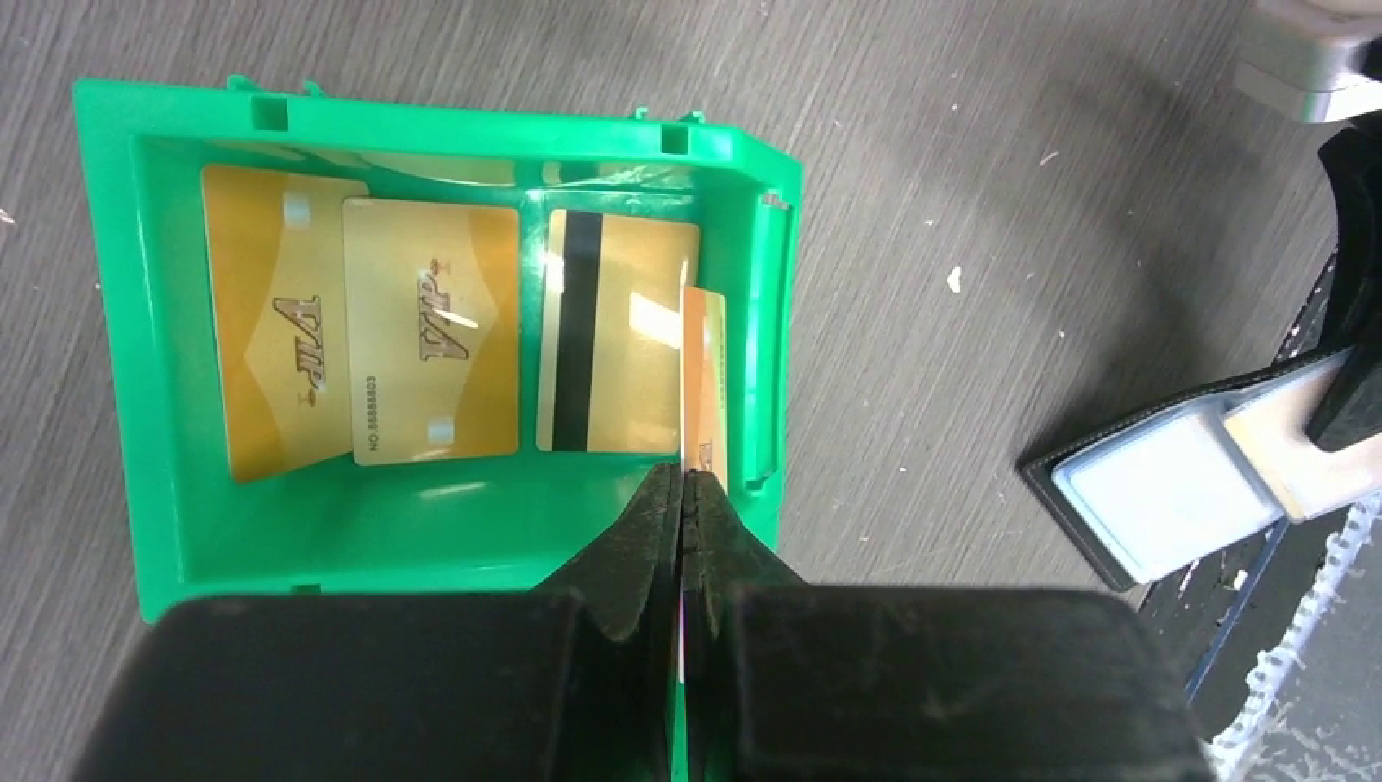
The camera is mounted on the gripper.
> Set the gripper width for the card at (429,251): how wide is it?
Approximately 5.4 centimeters.
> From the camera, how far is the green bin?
Approximately 20.6 centimeters.
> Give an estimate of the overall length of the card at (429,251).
Approximately 8.6 centimeters.
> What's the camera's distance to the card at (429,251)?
Approximately 22.9 centimeters.
